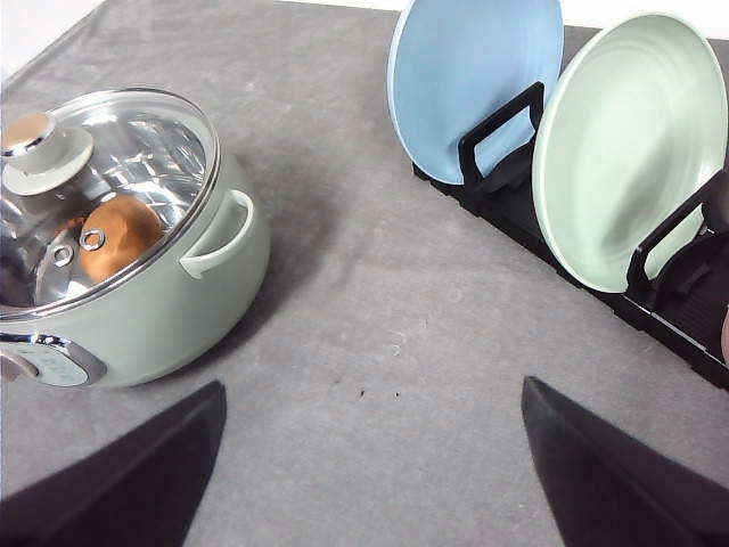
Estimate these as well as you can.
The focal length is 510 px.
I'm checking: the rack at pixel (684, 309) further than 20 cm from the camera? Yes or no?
yes

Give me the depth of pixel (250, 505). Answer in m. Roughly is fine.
0.38 m

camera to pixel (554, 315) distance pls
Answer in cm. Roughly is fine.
43 cm

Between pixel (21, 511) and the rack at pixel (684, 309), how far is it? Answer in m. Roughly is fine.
0.44 m

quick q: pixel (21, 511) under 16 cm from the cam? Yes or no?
yes

